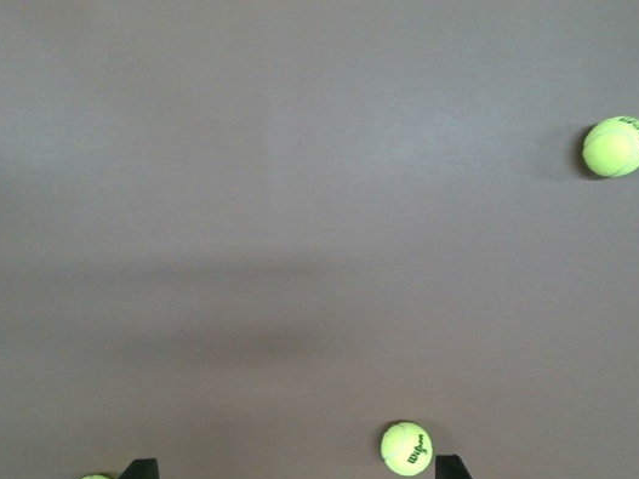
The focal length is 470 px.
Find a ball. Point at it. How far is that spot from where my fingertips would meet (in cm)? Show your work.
Where the fingertips would meet: at (298, 463), depth ~ 16.4 cm
Ball: at (618, 144), depth ~ 51.9 cm
Forward = object depth - fingertip depth = 51.9 - 16.4 = 35.5 cm
Right of the fingertips ~ 33.5 cm
Down from the fingertips ~ -22.5 cm
Total distance = sqrt(forward**2 + right**2 + down**2) = sqrt(35.5**2 + 33.5**2 + (-22.5)**2) = 53.7 cm
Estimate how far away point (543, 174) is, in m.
0.582
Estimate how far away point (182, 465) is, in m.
0.701
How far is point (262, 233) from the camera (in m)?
0.618
